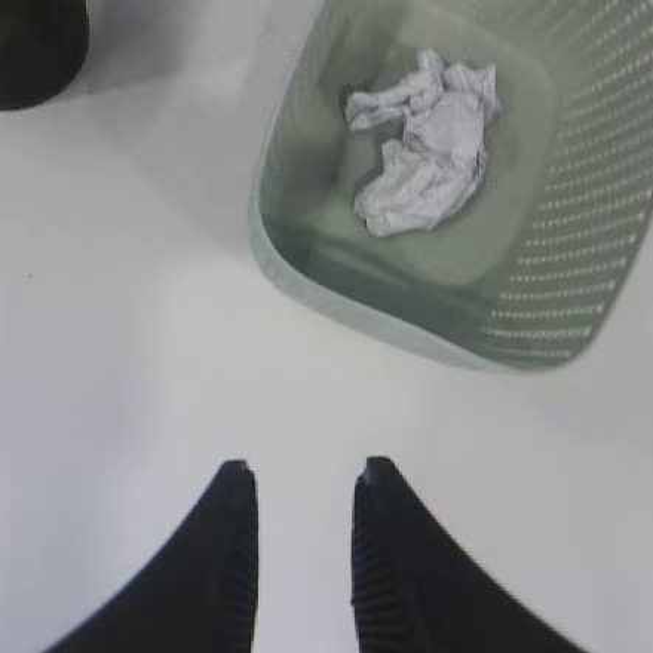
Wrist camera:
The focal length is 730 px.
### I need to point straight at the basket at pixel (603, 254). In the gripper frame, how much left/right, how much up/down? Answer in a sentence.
You'd move 13.0 cm to the right and 2.6 cm down.

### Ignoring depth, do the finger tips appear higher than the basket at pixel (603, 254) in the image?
No.

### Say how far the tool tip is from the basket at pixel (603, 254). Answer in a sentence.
I'd put it at 23.2 cm.

